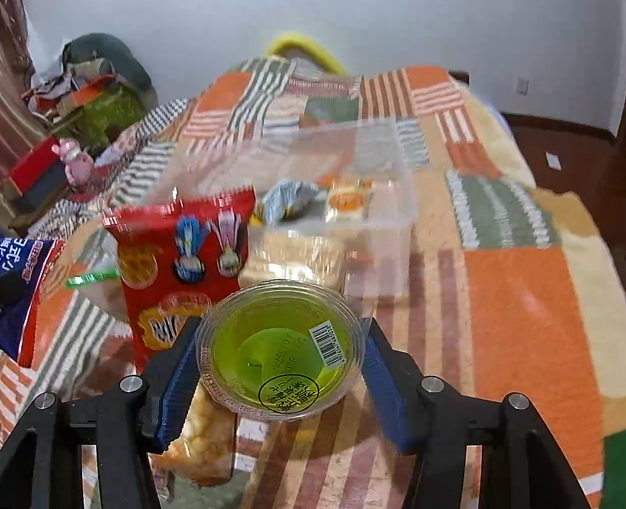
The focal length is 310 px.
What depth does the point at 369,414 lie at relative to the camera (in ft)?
0.530

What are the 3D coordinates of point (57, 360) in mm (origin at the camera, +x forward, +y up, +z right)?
(247, -125, -285)

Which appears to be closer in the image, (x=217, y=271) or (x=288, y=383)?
(x=288, y=383)

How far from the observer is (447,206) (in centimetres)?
26.4

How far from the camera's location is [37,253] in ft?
0.482

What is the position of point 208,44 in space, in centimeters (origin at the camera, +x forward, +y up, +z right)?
(128.9, 111.2, -52.1)

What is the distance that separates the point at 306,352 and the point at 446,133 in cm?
49.8

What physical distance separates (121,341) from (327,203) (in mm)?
233

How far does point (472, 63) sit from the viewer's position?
1229 millimetres

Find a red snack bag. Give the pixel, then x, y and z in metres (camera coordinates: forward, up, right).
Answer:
(183, 263), at (0.161, -0.005, -0.071)

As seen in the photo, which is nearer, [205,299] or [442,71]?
[205,299]

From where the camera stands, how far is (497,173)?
1.190 ft

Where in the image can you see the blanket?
(514,298)

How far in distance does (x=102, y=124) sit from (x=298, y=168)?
1492 mm

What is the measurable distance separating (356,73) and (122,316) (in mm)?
1594

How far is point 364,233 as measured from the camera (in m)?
0.177

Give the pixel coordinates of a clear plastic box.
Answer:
(388, 218)

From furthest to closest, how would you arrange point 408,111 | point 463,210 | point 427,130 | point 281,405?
point 408,111 → point 427,130 → point 463,210 → point 281,405

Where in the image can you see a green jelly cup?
[281, 348]

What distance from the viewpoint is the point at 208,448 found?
0.421ft

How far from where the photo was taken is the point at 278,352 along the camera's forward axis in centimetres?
9.8
